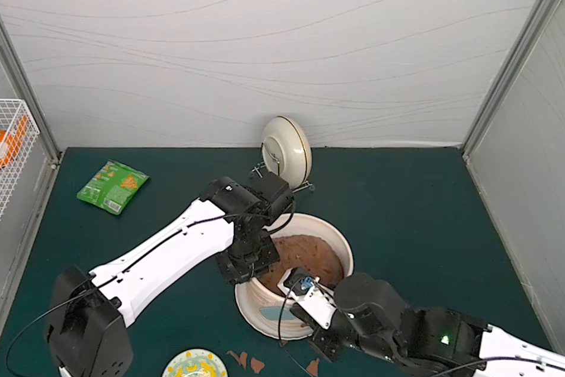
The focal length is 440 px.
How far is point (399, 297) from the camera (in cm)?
53.6
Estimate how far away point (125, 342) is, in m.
0.477
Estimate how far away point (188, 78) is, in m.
1.106
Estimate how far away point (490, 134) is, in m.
1.196
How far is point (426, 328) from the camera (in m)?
0.530
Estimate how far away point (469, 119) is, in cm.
120.5
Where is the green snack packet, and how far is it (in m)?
(114, 185), 1.120 m
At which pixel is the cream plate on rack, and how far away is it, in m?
(285, 148), 1.011 m
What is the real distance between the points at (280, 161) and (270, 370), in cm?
45.7
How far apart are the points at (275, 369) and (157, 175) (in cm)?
57.5
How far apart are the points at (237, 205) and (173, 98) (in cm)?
66.3
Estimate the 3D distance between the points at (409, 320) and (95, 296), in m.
0.381
